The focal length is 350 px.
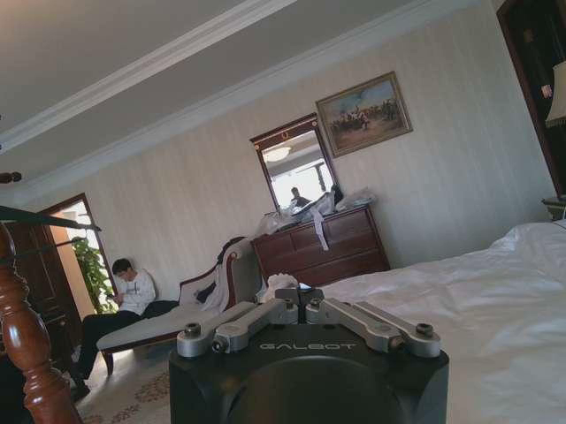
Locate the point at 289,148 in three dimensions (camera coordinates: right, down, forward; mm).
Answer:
(108, -696, 3646)

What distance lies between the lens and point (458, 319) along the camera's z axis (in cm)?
94.2

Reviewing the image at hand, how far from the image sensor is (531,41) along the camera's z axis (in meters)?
2.903

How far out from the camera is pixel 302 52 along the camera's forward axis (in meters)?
3.481

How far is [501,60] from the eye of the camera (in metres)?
3.102

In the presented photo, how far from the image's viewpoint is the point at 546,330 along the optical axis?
0.720 m

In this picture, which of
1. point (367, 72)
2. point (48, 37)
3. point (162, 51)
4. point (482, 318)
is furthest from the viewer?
point (367, 72)

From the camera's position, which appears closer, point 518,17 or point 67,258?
point 518,17

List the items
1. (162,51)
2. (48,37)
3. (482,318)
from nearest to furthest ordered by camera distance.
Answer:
(482,318) → (48,37) → (162,51)

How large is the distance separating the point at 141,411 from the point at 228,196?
221.3 cm

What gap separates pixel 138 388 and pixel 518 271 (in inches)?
119.21

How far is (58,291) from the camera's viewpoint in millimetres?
4613

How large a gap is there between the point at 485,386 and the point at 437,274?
0.803m

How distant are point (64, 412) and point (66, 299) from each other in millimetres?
4620

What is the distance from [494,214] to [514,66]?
52.14 inches

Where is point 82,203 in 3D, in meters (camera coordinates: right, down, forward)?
(-2.565, -0.148, 4.487)

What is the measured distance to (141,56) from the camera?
9.279 feet

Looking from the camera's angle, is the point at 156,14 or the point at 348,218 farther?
the point at 348,218

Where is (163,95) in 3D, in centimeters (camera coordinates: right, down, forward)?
(-114.6, -117.8, 340.3)

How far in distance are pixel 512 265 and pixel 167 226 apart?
366.5 cm

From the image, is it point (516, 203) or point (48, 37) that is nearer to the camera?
point (48, 37)

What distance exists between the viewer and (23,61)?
242.0 centimetres

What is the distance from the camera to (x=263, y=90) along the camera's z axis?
3.705 meters
